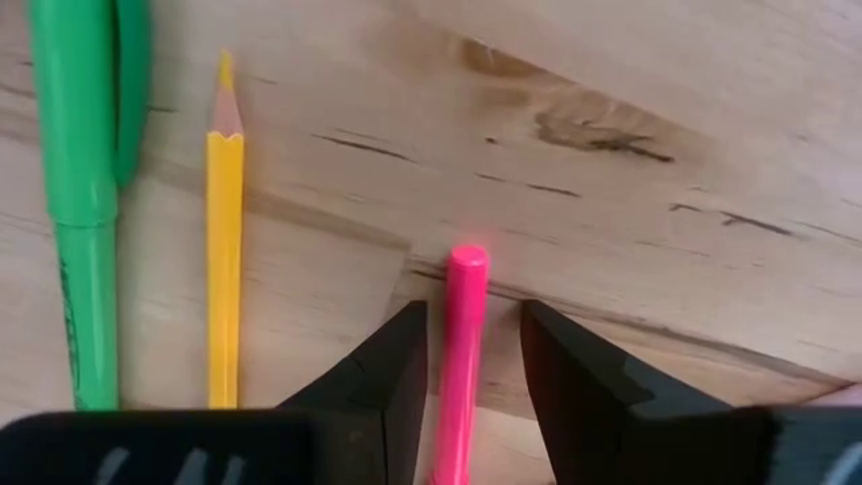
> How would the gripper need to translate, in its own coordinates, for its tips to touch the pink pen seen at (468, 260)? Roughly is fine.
left 4mm, up 17mm and back 3mm
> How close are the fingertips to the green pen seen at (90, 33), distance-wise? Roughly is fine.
approx. 96mm
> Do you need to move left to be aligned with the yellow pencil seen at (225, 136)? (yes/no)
yes
